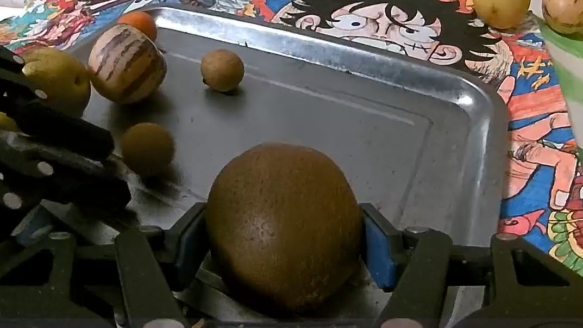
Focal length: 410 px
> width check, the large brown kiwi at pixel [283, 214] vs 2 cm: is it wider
yes
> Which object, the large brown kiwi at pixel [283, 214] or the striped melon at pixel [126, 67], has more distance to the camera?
I'd go with the striped melon.
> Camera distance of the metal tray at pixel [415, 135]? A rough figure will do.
The depth is 23 cm.
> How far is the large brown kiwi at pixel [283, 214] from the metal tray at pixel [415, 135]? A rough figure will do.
Roughly 14 cm in a straight line.
